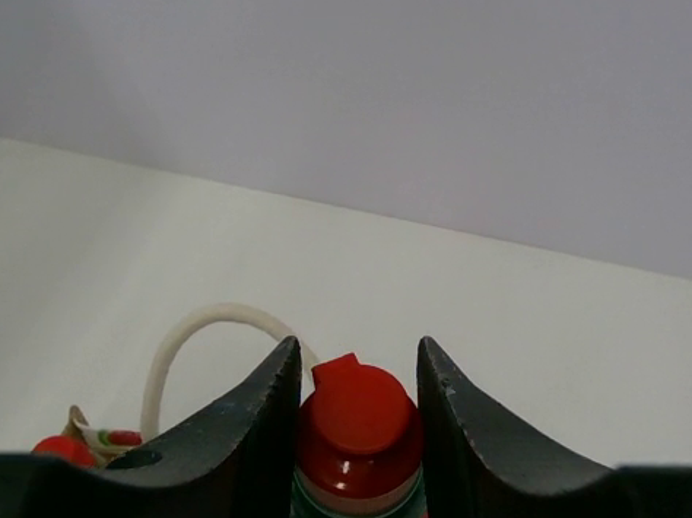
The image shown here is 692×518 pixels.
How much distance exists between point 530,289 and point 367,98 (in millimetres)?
287

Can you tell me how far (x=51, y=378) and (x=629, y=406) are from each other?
1.845ft

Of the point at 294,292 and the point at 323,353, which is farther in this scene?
the point at 294,292

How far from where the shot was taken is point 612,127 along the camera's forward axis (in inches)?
22.54

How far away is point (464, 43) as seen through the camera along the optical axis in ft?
1.82

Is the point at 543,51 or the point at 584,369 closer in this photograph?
the point at 543,51

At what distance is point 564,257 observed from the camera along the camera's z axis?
0.70 meters

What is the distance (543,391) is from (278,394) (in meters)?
0.51

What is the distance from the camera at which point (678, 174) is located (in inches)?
23.16

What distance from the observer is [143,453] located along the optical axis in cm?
7.8

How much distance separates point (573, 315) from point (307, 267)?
0.31 metres

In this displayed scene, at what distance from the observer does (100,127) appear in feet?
2.50

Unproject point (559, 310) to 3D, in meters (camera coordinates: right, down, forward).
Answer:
(0.243, 0.058, 0.637)

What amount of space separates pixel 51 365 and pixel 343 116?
397 millimetres

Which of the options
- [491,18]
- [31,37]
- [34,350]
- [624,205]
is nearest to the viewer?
[491,18]

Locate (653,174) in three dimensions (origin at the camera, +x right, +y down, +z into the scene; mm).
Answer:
(330, -91, 596)

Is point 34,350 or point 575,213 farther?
point 575,213

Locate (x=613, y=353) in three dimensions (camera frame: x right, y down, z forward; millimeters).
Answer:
(288, 102, 596)

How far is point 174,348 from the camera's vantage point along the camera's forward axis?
32.3 cm

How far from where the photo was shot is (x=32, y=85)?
2.435 ft

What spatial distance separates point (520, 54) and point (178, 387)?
0.46m

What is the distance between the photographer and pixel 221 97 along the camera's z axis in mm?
676

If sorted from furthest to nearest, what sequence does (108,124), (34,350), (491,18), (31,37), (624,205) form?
(108,124)
(31,37)
(624,205)
(34,350)
(491,18)
